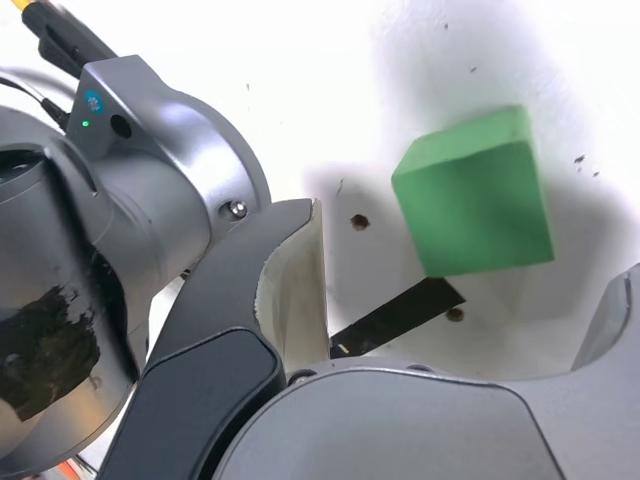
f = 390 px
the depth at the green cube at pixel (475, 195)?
11.7cm.

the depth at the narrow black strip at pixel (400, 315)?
20.5cm.

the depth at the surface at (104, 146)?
18.6cm.

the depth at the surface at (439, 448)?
5.1cm.

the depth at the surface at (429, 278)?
18.6cm.

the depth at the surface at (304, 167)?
18.3cm.

